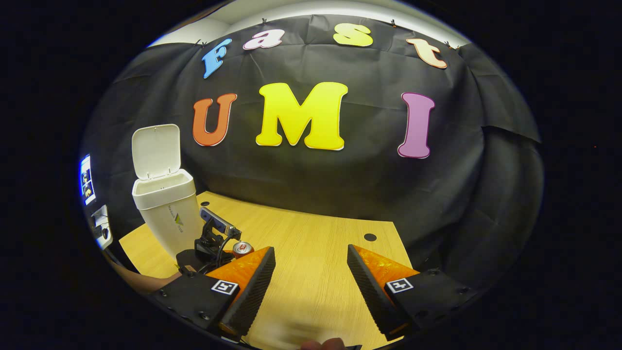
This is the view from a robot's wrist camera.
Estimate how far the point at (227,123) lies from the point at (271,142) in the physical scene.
261 millimeters
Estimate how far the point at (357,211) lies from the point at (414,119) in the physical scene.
497 millimeters
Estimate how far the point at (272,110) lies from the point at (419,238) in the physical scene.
988 millimeters
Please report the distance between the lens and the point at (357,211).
658 millimeters
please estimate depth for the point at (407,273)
75 millimeters
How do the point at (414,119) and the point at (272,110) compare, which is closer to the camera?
The point at (414,119)
